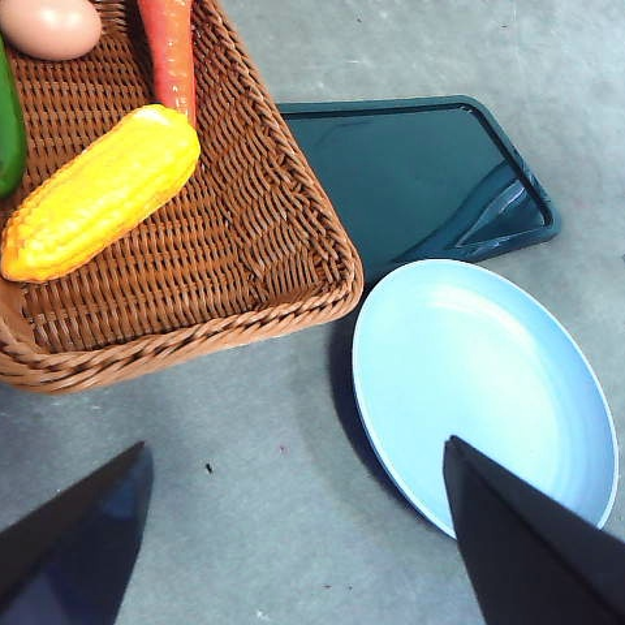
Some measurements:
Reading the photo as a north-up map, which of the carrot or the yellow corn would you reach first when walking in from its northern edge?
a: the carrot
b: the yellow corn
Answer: a
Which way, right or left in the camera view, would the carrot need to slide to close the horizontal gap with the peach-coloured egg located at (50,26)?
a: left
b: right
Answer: a
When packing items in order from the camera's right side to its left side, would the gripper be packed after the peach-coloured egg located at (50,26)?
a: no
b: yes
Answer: a
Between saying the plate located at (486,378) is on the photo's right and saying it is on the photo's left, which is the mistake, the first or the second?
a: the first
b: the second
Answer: b
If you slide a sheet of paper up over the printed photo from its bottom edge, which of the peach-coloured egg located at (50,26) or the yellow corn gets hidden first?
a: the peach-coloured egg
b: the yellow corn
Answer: b
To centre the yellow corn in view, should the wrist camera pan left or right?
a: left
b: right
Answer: a
